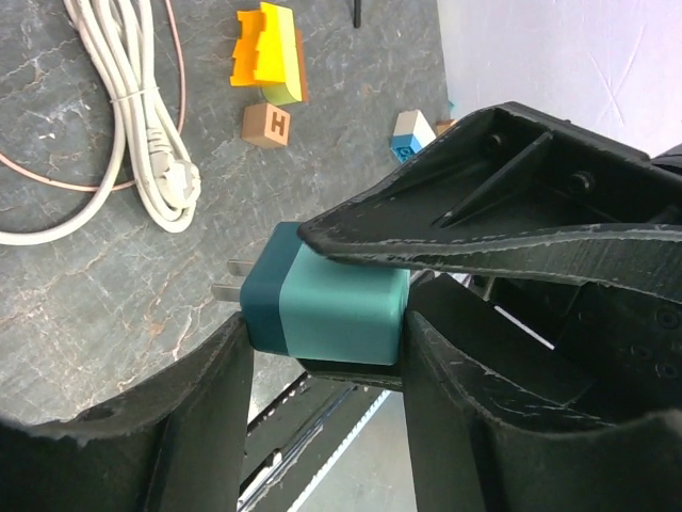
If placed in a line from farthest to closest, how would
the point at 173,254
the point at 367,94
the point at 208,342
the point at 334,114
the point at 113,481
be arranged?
the point at 367,94 > the point at 334,114 > the point at 173,254 > the point at 208,342 > the point at 113,481

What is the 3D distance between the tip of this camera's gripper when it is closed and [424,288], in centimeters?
5.0

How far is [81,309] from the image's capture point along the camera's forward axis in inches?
11.98

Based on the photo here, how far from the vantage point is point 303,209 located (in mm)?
487

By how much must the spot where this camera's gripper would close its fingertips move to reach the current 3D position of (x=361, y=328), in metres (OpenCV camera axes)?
(0.010, 0.000, -0.026)

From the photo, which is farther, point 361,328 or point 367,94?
point 367,94

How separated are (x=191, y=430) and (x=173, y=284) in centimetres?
30.9

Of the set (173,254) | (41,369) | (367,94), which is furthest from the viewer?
(367,94)

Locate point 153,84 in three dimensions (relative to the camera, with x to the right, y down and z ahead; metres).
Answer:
(-0.128, -0.117, 0.311)

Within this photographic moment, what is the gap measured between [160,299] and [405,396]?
0.279 metres

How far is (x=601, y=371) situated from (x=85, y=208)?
29.9cm

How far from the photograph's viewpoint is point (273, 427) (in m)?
0.464

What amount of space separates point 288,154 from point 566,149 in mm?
357

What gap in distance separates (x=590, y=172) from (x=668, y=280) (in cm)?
3.8

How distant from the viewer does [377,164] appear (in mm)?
605

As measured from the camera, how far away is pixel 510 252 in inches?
4.51

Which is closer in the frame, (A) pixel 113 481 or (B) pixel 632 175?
(A) pixel 113 481

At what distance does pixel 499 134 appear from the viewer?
15.0 centimetres

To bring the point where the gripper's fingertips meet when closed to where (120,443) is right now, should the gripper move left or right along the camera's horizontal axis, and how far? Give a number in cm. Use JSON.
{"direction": "left", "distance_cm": 1.9}

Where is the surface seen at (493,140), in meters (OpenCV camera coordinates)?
(0.050, -0.038, 0.151)

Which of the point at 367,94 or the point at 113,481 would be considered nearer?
the point at 113,481

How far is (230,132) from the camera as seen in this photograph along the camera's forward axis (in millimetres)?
402

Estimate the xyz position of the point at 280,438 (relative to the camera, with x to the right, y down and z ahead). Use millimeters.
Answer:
(-62, 189, 473)

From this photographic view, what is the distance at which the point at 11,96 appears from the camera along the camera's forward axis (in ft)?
0.870

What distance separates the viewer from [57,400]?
293 mm

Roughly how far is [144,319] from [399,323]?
0.899 ft

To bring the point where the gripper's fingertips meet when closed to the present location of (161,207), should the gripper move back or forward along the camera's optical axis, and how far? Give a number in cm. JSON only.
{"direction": "forward", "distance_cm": 17.2}
